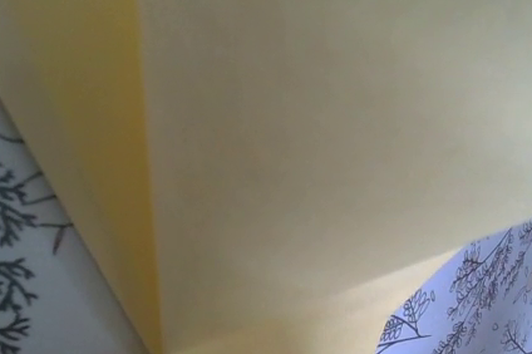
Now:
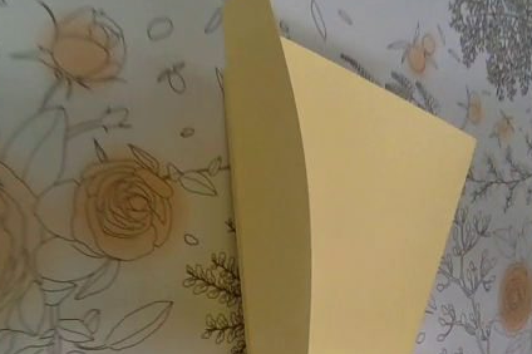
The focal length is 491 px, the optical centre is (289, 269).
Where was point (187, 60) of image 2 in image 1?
out of view
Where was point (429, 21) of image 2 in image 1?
out of view
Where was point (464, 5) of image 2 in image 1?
out of view
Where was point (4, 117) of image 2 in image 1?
out of view
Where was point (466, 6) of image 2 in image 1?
out of view
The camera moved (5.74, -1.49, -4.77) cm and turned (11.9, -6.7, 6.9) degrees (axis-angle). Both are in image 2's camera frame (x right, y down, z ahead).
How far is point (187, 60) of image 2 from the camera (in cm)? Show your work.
Same point in image 1: out of view, so can't triangulate
Depth by eye: about 13.5 cm
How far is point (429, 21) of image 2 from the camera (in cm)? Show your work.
Same point in image 1: out of view, so can't triangulate
Depth by eye: about 20.5 cm
